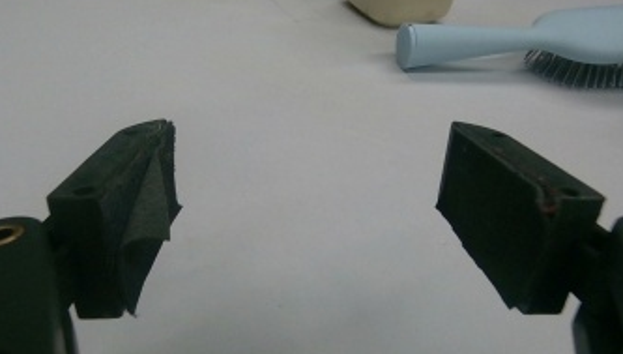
> the depth at the spot at pixel (225,313)?
Approx. 6 inches
> What's the depth of the spot at pixel (592,64) in this frame?
Approx. 12 inches
> At what distance from the camera does the spot at pixel (408,42) appear?
Approx. 11 inches
